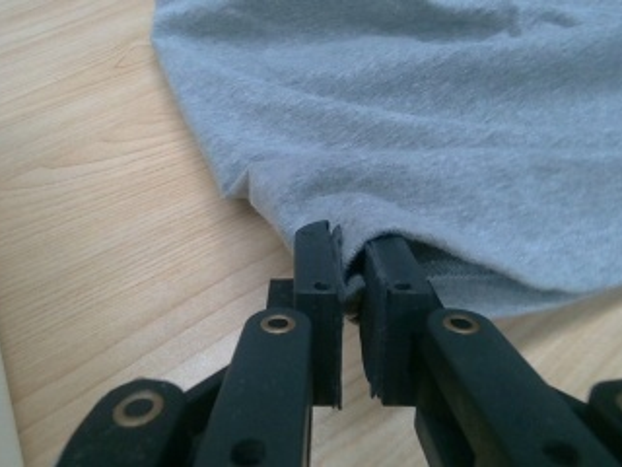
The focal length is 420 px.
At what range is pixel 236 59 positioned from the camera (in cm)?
22.3

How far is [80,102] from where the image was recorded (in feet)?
0.735

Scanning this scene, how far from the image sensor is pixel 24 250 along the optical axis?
0.179 m

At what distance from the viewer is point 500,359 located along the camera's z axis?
0.064m

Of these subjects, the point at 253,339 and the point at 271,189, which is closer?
the point at 253,339

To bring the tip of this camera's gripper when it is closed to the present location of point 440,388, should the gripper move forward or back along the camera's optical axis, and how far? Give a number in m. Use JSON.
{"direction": "back", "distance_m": 0.047}

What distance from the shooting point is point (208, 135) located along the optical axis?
193 mm

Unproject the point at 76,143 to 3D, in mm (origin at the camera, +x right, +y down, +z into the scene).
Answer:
(-118, -46, 209)

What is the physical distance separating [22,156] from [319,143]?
0.149 m

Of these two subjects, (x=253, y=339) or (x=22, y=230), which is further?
(x=22, y=230)

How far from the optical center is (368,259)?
9.9 cm

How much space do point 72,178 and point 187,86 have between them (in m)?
0.072

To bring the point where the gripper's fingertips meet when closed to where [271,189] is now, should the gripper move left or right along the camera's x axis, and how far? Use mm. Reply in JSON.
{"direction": "left", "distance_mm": 22}

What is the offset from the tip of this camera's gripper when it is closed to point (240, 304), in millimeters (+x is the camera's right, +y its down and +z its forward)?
(-35, 20, 52)

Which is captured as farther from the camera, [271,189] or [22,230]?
[22,230]

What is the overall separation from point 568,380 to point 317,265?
0.116 metres

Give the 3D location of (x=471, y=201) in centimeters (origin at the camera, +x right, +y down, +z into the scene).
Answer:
(6.3, -1.3, 16.6)

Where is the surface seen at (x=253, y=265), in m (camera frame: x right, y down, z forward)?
(-0.024, 0.013, 0.174)

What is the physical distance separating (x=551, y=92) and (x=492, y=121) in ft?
0.112

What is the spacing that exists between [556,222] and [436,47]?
0.324ft

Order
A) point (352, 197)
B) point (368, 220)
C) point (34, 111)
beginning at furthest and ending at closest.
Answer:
1. point (34, 111)
2. point (352, 197)
3. point (368, 220)

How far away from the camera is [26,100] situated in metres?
0.226

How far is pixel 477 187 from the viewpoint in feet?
0.552

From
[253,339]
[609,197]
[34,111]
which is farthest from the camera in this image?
[34,111]

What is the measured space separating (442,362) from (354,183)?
10.2 cm

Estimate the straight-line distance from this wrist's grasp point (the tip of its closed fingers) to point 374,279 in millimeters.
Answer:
24

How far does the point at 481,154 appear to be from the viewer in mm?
177
